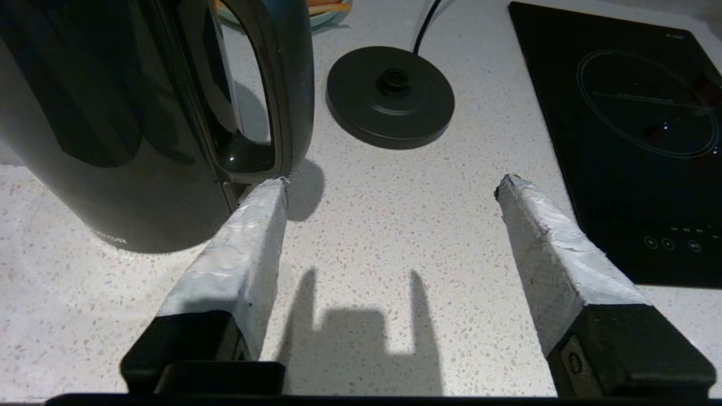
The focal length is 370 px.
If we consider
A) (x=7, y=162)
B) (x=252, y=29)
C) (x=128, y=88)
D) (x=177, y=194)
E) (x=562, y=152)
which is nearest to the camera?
(x=252, y=29)

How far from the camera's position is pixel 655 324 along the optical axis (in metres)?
0.072

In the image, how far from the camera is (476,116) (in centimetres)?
41.7

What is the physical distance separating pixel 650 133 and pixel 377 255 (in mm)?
386

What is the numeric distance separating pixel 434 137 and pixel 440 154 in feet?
0.061

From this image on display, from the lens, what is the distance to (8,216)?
28.1cm

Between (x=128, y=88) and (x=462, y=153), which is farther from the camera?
(x=462, y=153)

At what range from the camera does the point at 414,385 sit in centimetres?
26.9

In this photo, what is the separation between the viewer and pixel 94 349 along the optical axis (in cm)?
24.7

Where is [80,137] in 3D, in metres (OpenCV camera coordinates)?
(-0.138, -0.033, 0.176)

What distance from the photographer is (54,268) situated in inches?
10.56

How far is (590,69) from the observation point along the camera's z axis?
49.0 cm

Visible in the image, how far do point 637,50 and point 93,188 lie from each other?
26.77 inches

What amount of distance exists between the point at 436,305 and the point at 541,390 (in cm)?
10.0

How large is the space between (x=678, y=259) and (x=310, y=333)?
1.191 ft

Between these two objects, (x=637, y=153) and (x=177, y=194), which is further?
(x=637, y=153)

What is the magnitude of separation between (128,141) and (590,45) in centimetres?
58.9

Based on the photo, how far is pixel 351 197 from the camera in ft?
1.117

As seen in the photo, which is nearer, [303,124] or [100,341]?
[303,124]

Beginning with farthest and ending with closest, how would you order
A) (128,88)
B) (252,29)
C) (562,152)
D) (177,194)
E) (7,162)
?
1. (562,152)
2. (7,162)
3. (177,194)
4. (128,88)
5. (252,29)

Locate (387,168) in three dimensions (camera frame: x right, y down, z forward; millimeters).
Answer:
(24, -37, 362)

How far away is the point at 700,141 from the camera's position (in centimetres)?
45.1

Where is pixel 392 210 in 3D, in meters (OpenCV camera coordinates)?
(0.027, 0.004, 0.340)
